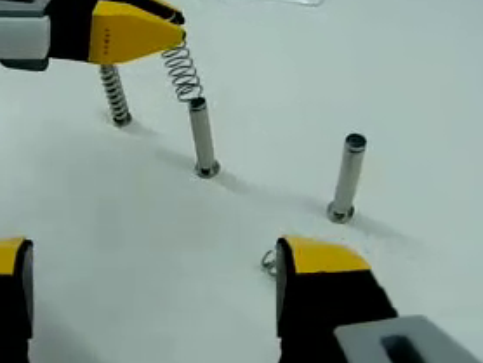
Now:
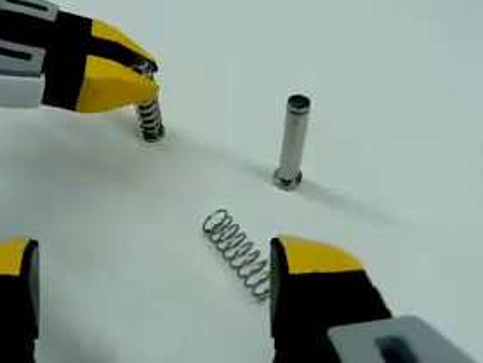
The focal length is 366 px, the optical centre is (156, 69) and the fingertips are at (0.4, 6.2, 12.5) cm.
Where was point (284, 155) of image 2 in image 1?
[338, 191]
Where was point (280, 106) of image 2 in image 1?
[336, 145]
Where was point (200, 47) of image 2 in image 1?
[249, 81]
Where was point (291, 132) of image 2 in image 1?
[346, 170]
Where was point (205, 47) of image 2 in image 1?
[255, 81]
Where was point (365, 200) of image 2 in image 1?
[413, 231]
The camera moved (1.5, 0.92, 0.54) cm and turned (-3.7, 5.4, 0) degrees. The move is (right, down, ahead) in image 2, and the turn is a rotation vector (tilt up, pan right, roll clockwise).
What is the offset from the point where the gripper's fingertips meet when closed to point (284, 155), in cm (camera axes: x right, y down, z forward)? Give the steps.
Match in image 1: (338, 191)
Lens distortion: too large to triangulate
Estimated depth ≈ 18.2 cm
Right of the camera ≈ 6.8 cm
Down from the camera ≈ 4.6 cm
Offset = (right, down, depth) - fingertips = (6.8, 4.6, 18.2) - (0.4, 6.2, 12.5) = (6.4, -1.6, 5.7) cm
Between the fingers? no
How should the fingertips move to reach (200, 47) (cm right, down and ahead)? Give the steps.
Match in image 1: (249, 81)
Lens distortion: too large to triangulate
Estimated depth ≈ 33.5 cm
Right of the camera = (x - centre x) * depth / focal length = (200 - 156) * 33.5 / 366 = 4.0 cm
Down from the camera = (y - centre y) * depth / focal length = (47 - 69) * 33.5 / 366 = -2.0 cm
Offset = (right, down, depth) - fingertips = (4.0, -2.0, 33.5) - (0.4, 6.2, 12.5) = (3.6, -8.2, 21.0) cm
Between the fingers? no
